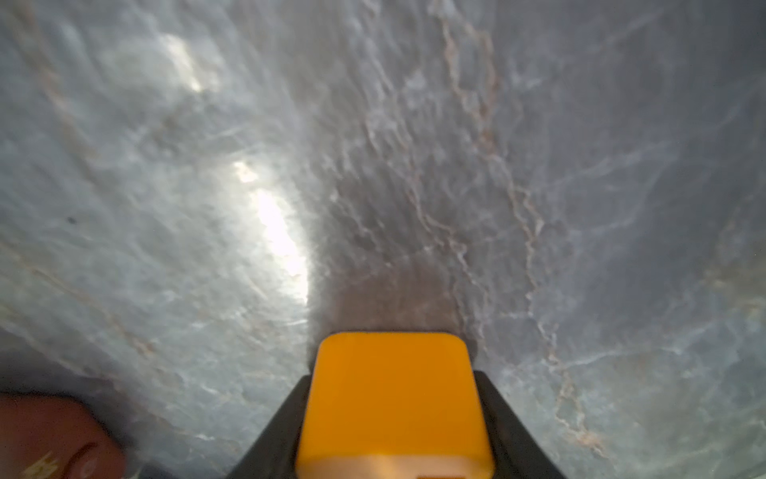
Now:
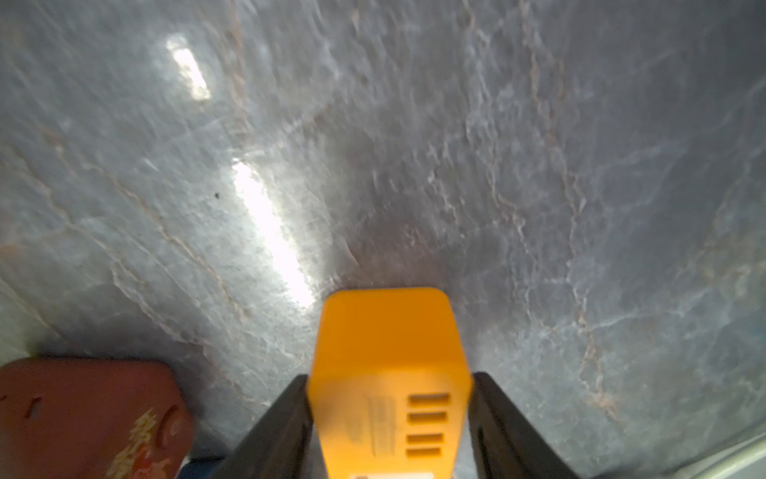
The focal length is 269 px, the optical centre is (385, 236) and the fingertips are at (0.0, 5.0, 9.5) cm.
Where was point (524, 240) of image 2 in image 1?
[469, 270]
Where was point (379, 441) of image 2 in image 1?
out of view
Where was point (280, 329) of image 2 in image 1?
[194, 365]
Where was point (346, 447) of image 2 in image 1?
out of view
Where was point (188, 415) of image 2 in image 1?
[116, 448]
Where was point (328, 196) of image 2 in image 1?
[209, 219]
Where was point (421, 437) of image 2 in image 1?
out of view
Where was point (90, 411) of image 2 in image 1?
out of view
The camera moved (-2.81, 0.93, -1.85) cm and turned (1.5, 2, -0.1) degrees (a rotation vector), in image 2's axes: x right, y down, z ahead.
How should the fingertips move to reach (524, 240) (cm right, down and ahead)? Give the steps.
Same point in image 1: (469, 270)
Lens distortion: small
Corrected for the turn = (469, 270) rotated by (-1.5, -2, 0.1) degrees = (459, 277)
Parallax in x = 459 − 524 = -65 px
Pixels from centre = 459 − 385 = 74 px
Depth = (focal length × move right − pixels from centre × move ahead) / parallax = (269 × (-2.81) − 74 × (-1.85)) / (-65) = (-755.89 − (-136.9)) / (-65) = -618.99 / (-65) = 9.5 cm
Right of the camera = (x − centre x) × depth / focal length = (524 − 385) × 9.5 / 269 = 4.9 cm
Down from the camera = (y − centre y) × depth / focal length = (240 − 236) × 9.5 / 269 = 0.1 cm
From the fingertips = (right, down, depth) − fingertips = (4.9, 0.1, 9.5) − (0.0, 5.0, 9.5) = (4.9, -4.9, 0.0) cm
Would closing now pinch that exact spot? no
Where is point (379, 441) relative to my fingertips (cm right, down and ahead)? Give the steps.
Same point in image 1: out of view, so can't triangulate
Depth by eye ≈ 9.0 cm
Right of the camera ≈ -0.2 cm
Down from the camera ≈ 6.4 cm
From the fingertips = (right, down, depth) − fingertips = (-0.2, 6.4, 9.0) − (0.0, 5.0, 9.5) = (-0.2, 1.4, -0.5) cm
Would closing now pinch that exact spot? yes
